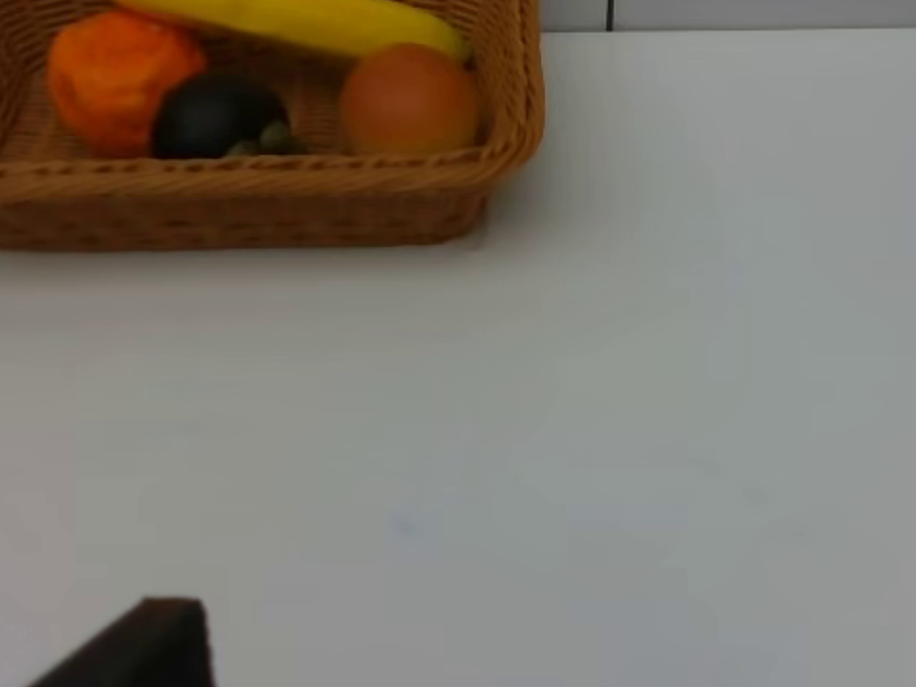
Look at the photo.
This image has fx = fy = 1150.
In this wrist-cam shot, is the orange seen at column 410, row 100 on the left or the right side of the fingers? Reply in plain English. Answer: Relative to the gripper, the orange seen at column 410, row 100 is on the left.
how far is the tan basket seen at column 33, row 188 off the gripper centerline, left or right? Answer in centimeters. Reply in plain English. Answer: For the fingers to line up with the tan basket seen at column 33, row 188, the hand should shift 21.6 cm left.
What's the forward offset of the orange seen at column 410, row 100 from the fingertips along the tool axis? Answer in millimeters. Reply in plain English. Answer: The along-axis distance from the fingertips to the orange seen at column 410, row 100 works out to 418 mm.
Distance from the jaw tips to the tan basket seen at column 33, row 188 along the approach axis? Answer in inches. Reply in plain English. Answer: The axial distance from the jaws to the tan basket seen at column 33, row 188 is 14.1 in.
